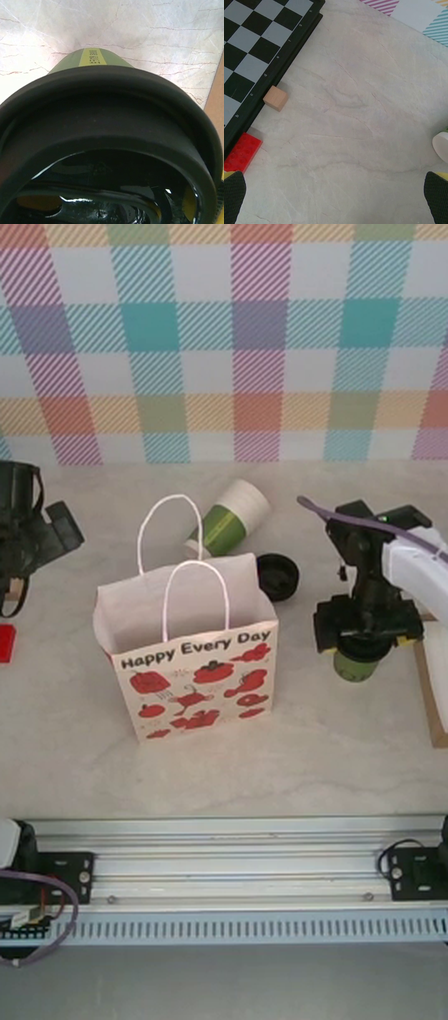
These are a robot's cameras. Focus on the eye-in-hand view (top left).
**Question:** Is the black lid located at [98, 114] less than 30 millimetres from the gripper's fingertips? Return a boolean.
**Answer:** false

